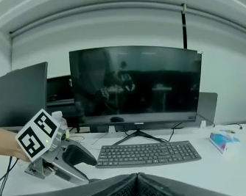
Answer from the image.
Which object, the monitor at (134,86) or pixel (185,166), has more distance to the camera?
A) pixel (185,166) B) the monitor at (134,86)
B) the monitor at (134,86)
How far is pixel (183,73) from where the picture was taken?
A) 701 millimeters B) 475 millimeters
B) 475 millimeters
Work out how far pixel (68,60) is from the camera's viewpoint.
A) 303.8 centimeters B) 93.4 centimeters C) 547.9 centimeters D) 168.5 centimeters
B) 93.4 centimeters
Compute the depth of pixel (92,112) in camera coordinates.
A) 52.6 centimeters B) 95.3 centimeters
A) 52.6 centimeters
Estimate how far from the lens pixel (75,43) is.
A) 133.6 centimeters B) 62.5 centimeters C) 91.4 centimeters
C) 91.4 centimeters
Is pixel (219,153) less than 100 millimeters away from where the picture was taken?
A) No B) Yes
A) No
